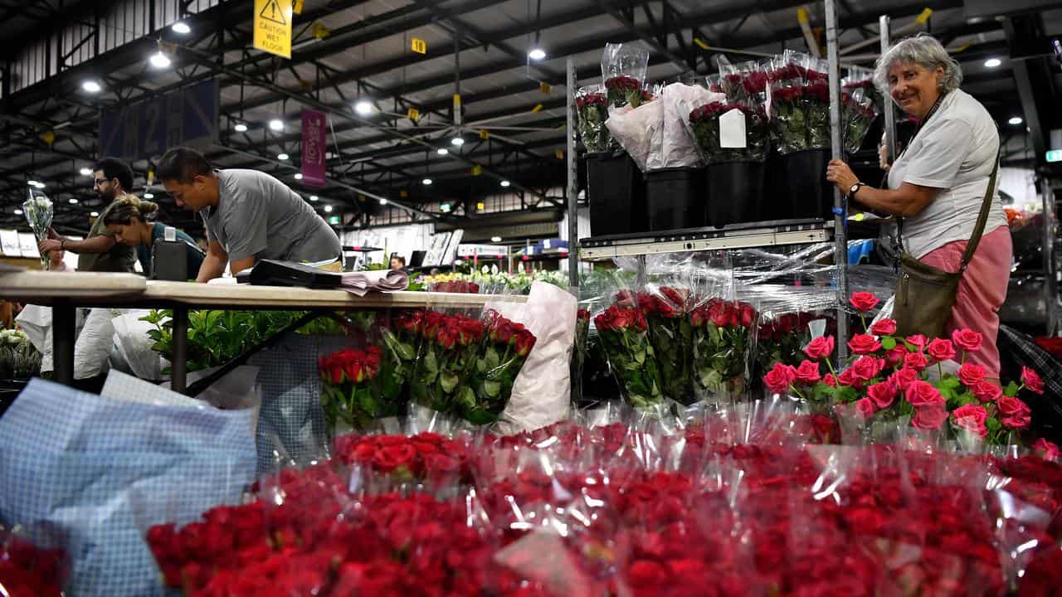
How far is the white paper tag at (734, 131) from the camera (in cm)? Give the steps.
Opposite edges: (733, 108), (733, 149)
Physical size ≈ 14.2 cm
Apparent size = 149 − 108 = 41 px
Focal length ≈ 680 px
Distance from the camera = focal length × physical size ÷ apparent size = 680 × 14.2 ÷ 41 = 235.5 cm
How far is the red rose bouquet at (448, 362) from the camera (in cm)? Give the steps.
Opposite edges: (459, 314), (433, 410)
Physical size ≈ 25.1 cm
Apparent size = √((459 − 433)² + (410 − 314)²) = 99 px
Distance from the camera = focal length × physical size ÷ apparent size = 680 × 25.1 ÷ 99 = 172.4 cm
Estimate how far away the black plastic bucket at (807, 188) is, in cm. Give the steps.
Opposite edges: (808, 149), (808, 218)
Physical size ≈ 23.9 cm
Apparent size = 218 − 149 = 69 px
Distance from the camera = focal length × physical size ÷ apparent size = 680 × 23.9 ÷ 69 = 235.5 cm
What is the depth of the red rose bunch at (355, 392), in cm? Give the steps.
Opposite edges: (352, 347), (352, 430)
Physical size ≈ 18.5 cm
Apparent size = 430 − 347 = 83 px
Distance from the camera = focal length × physical size ÷ apparent size = 680 × 18.5 ÷ 83 = 151.6 cm
